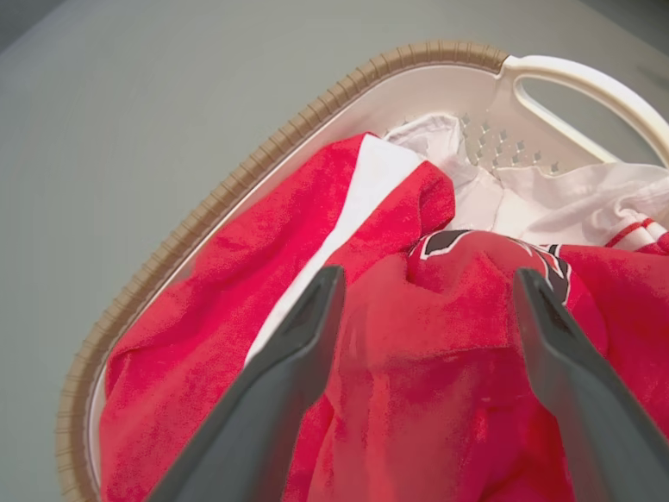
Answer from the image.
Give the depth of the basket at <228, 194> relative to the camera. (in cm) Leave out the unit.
23.3
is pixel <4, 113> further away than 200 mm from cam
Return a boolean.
True
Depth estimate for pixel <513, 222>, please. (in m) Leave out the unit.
0.252
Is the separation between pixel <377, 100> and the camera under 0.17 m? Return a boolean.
False
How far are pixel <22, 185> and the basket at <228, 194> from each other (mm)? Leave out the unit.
287
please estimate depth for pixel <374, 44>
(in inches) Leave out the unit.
15.6
